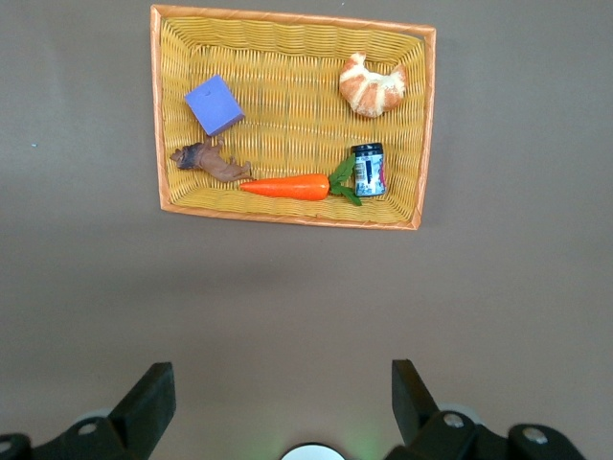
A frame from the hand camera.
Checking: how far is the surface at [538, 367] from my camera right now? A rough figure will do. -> That's 67 cm.
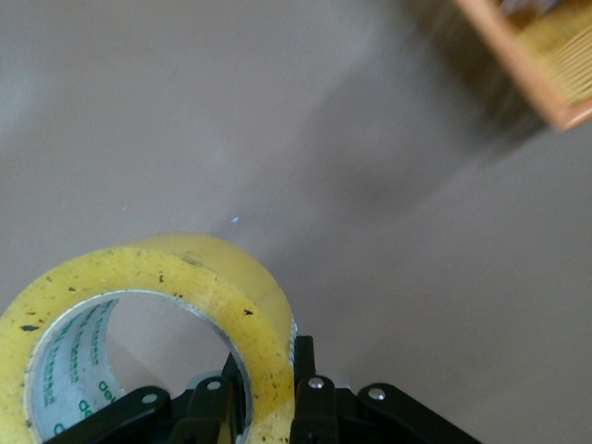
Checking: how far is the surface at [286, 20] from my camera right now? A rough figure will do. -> That's 28 cm.
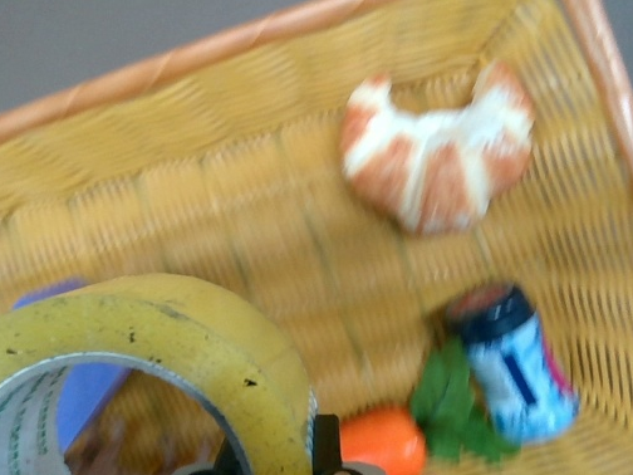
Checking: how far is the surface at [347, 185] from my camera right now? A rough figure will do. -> That's 29 cm.
